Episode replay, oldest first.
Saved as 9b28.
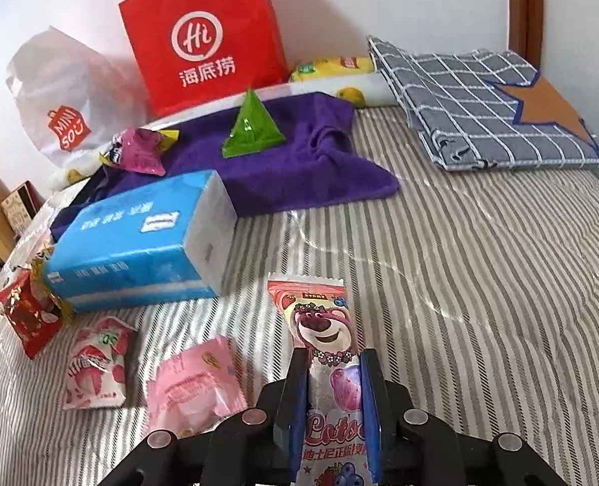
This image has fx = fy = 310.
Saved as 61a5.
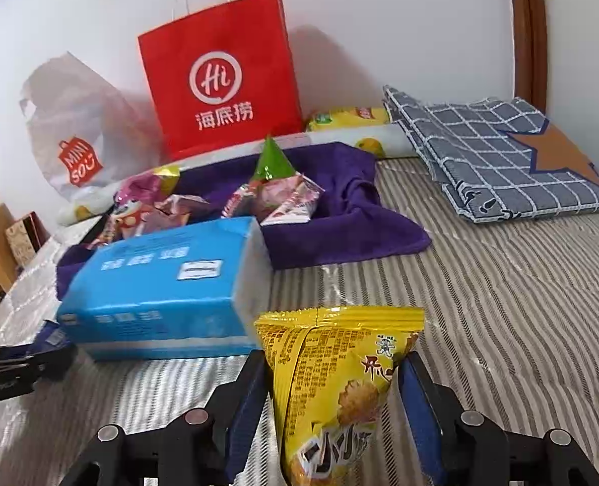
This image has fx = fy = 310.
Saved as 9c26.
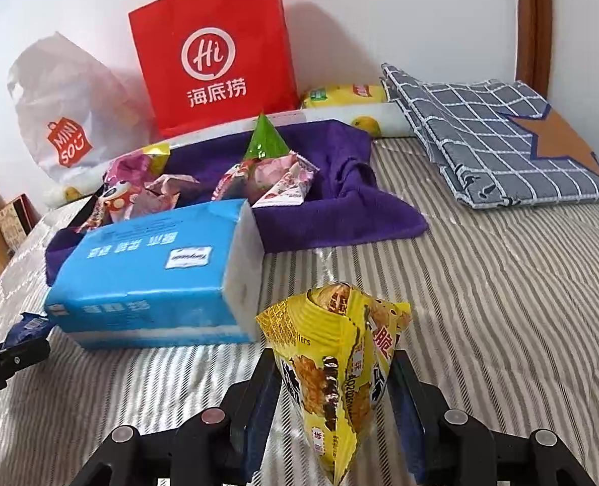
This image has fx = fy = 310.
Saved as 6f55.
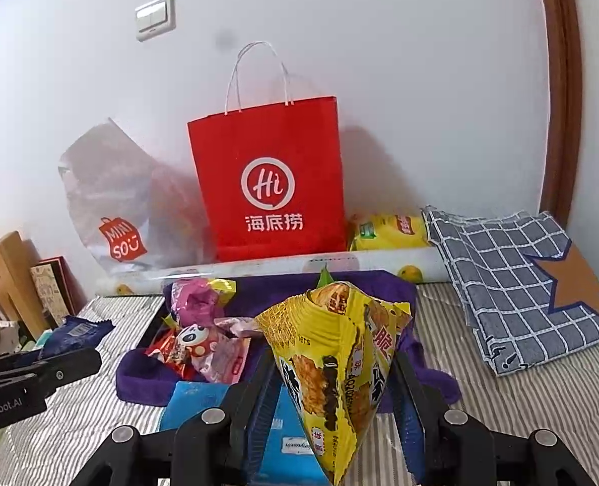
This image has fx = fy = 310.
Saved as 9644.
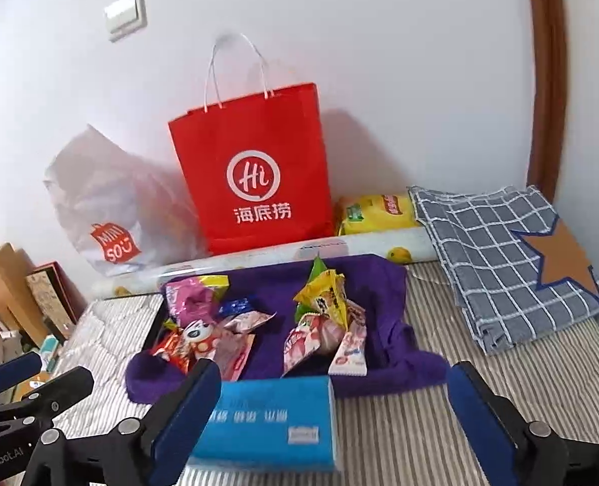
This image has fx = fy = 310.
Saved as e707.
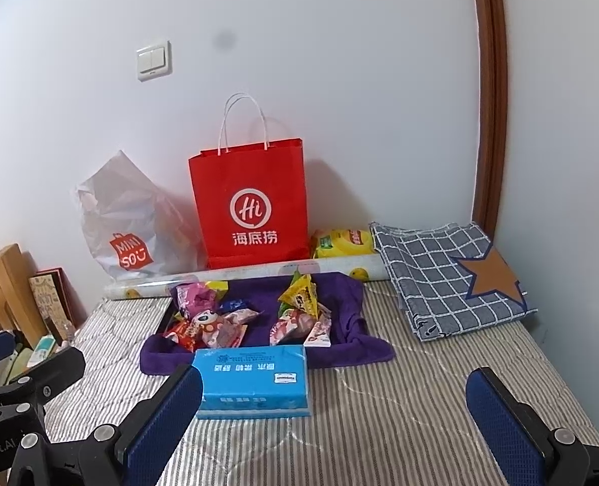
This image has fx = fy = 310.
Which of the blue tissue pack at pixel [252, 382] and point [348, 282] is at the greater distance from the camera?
The farther one is point [348, 282].

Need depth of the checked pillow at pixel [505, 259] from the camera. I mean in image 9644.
0.39 m or so.

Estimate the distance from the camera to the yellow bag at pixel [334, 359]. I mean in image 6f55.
It's about 0.08 m away.

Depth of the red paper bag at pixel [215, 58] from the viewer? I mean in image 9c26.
Close to 0.38 m.

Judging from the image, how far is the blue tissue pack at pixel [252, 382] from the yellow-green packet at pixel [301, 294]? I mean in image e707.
Roughly 0.17 m.

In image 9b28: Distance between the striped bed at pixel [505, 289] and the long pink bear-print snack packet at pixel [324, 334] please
That's roughly 0.13 m.

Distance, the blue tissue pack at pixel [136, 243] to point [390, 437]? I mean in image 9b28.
Roughly 0.18 m in a straight line.

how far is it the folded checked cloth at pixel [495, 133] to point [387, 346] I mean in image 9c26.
About 0.36 m, straight-line.

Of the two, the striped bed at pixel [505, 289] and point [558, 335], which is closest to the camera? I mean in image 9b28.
Point [558, 335], by the look of it.

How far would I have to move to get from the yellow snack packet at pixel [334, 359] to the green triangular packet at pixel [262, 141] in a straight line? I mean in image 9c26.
The distance is about 0.30 m.

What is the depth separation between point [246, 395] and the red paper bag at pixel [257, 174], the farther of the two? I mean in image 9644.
About 0.20 m.

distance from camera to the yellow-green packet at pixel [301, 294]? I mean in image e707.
The camera is 0.47 m from the yellow-green packet at pixel [301, 294].

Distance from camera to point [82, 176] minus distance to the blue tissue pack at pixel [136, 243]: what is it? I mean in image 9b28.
by 0.28 m

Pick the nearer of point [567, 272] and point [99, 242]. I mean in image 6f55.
It's point [567, 272].

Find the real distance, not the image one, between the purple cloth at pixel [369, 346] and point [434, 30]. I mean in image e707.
Around 0.72 m.

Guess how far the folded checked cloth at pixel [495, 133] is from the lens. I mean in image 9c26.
It's roughly 0.32 m from the lens.

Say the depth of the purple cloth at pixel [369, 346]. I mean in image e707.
That's 0.42 m.

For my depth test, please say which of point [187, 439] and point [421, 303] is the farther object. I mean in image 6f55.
That's point [421, 303].

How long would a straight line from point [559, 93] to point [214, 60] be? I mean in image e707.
I'd say 0.72 m.

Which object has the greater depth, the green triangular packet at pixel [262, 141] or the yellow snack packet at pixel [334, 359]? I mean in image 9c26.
The green triangular packet.

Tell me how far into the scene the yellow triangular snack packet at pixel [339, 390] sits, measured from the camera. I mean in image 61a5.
Maybe 0.09 m.

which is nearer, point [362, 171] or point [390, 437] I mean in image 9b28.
It's point [390, 437].

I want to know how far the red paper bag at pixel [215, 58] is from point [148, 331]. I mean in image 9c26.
0.39 m or so.

